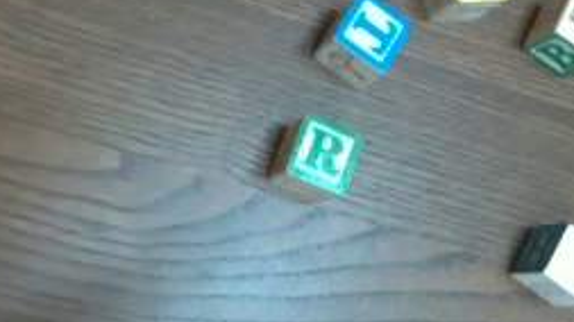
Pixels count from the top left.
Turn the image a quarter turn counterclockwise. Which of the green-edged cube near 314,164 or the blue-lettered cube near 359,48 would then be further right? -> the green-edged cube
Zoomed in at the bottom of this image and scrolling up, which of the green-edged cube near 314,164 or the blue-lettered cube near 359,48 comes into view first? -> the green-edged cube
